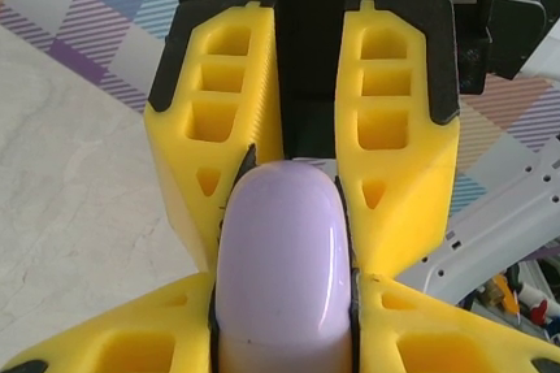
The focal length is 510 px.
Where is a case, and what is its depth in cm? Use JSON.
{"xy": [281, 255], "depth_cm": 7.1}
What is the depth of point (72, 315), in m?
0.421
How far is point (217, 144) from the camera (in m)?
0.103
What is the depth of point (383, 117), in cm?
10.5
